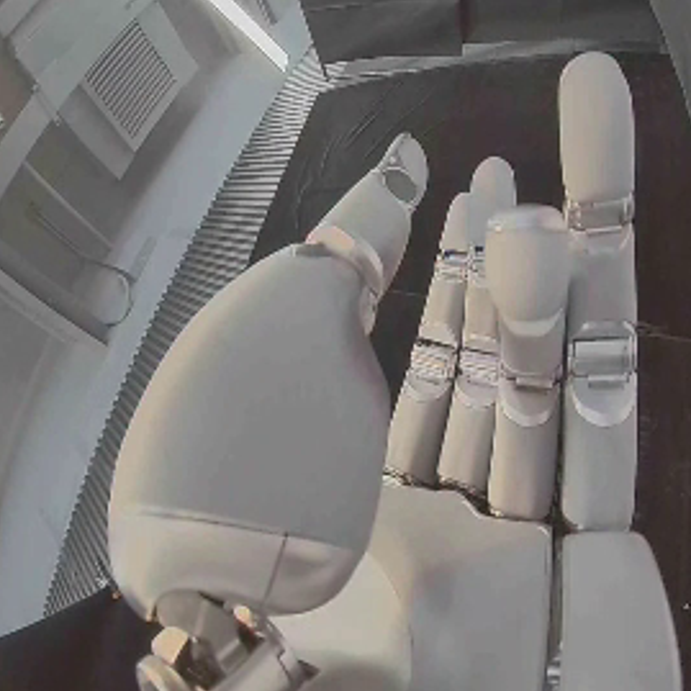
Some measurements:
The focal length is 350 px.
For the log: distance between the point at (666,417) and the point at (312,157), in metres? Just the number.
1.217
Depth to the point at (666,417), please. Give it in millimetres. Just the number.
500
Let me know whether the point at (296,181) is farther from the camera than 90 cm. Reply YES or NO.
YES
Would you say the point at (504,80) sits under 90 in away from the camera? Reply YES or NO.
YES
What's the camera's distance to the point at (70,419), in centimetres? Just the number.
124.3
